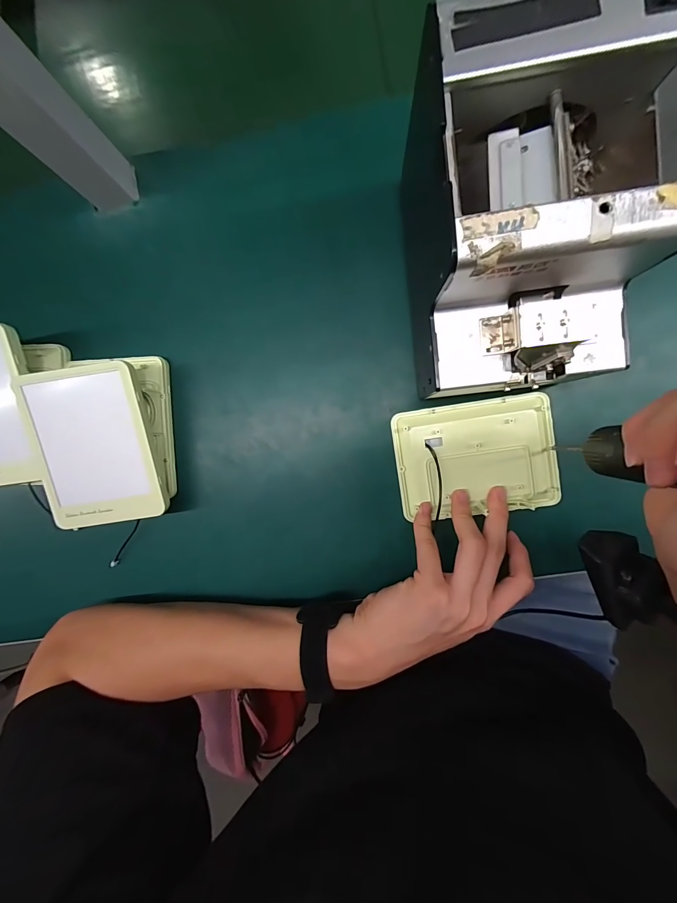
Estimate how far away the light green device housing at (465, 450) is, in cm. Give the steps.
Endpoints: (397, 473), (556, 451)
Real size ≈ 13.9 cm
Apparent size = √((556 − 397)² + (473 − 451)²) = 161 px
Focal length ≈ 350 px
Distance = focal length × real size ÷ apparent size = 350 × 13.9 ÷ 161 = 30.2 cm
